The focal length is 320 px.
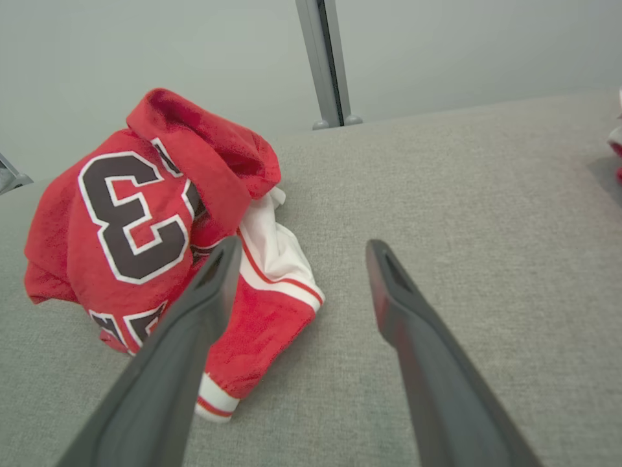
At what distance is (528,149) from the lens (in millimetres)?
273

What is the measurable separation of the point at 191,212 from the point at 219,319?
10.9cm

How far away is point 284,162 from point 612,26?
58.2 centimetres

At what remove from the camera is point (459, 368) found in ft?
0.210

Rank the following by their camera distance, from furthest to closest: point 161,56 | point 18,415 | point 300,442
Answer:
point 161,56 > point 18,415 > point 300,442

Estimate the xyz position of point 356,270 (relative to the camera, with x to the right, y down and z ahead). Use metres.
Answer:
(0.030, 0.025, 0.215)

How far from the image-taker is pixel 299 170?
32.5 cm

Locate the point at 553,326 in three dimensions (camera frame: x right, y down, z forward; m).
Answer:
(0.128, 0.049, 0.165)

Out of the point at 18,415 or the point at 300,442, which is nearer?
the point at 300,442

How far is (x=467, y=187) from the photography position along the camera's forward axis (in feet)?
0.824

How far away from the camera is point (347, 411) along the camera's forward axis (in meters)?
0.160

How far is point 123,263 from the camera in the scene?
0.161m

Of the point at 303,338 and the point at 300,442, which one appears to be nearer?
the point at 300,442

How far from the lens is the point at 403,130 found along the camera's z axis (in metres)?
0.350

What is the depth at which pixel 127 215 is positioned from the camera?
166 mm

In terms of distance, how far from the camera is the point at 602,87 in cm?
53.6

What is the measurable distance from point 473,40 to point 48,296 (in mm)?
662

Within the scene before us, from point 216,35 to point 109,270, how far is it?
587 mm

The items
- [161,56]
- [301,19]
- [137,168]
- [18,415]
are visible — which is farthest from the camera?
[161,56]

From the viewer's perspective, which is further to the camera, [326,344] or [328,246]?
[328,246]

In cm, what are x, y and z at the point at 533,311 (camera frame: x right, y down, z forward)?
(12.2, 4.2, 17.3)

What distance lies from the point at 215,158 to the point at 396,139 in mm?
215

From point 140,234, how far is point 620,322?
0.254 meters
